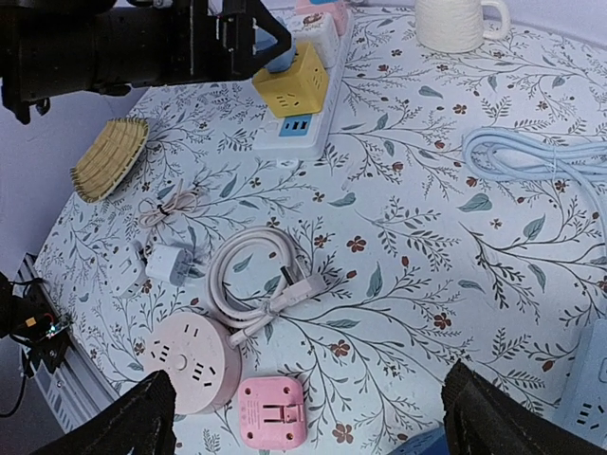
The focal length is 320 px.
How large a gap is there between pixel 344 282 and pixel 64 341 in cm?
40.8

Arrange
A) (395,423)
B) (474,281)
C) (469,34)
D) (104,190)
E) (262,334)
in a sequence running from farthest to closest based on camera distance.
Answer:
(104,190), (469,34), (262,334), (474,281), (395,423)

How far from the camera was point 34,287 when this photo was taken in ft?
1.428

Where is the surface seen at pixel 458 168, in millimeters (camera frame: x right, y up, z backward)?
(153, 57, -294)

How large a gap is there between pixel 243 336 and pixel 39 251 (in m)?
0.598

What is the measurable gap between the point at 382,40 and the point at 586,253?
15.49 inches

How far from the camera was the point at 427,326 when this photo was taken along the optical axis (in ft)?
0.798

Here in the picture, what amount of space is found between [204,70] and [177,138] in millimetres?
315

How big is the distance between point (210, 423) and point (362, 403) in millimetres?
147

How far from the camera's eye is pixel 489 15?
38.8 cm

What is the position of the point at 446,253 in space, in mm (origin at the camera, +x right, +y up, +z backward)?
(124, -24, -264)

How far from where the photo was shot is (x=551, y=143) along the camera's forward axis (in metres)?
0.269

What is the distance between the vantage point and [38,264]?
0.477 m

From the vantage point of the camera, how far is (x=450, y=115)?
1.069 ft

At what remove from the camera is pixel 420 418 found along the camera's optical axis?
0.694 ft

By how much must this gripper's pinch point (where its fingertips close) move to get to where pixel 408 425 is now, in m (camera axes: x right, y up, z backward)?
(0.080, -0.104, -0.119)

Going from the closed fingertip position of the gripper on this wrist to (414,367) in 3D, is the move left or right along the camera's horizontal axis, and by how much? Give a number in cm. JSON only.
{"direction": "right", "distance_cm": 8.7}

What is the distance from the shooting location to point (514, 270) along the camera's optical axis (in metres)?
0.236

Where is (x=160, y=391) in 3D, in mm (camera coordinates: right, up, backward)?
(-45, -52, -85)

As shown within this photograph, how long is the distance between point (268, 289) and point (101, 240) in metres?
0.304

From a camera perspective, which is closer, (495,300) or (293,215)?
(495,300)

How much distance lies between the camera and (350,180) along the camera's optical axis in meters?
0.330

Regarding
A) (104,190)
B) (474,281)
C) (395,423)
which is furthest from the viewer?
(104,190)

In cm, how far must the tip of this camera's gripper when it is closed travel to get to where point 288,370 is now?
18.6

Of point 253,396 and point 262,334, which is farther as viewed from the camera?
point 262,334

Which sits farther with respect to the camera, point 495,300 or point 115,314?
point 115,314

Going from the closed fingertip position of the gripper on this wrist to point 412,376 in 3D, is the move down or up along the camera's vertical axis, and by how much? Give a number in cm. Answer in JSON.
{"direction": "down", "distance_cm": 6.8}
